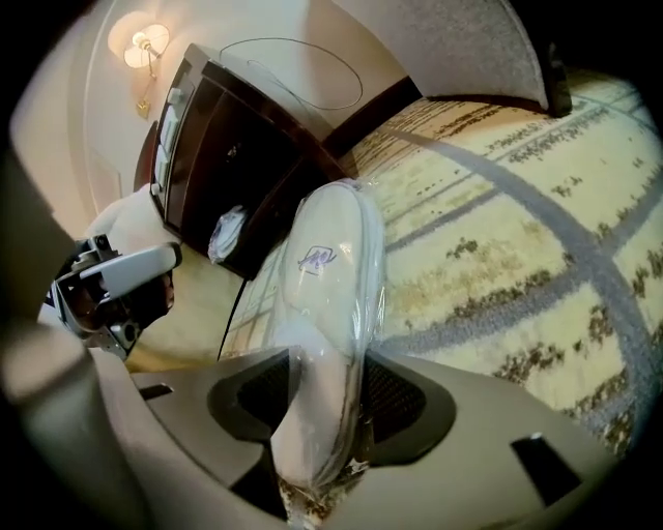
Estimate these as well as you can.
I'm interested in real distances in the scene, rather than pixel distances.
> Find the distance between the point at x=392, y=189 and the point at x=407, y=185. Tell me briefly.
25 millimeters or so.
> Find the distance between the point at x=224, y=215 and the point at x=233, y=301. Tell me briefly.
307 millimeters or so.
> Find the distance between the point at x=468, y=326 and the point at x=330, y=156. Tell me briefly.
301 millimeters or so.
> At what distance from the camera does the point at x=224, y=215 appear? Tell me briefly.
The camera is 427 millimeters from the point at x=224, y=215.
